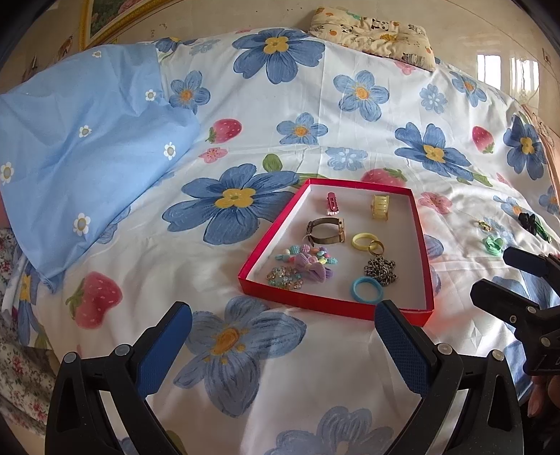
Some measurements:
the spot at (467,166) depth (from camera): 50.5cm.
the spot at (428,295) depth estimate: 18.7cm.
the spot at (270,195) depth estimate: 43.2cm.
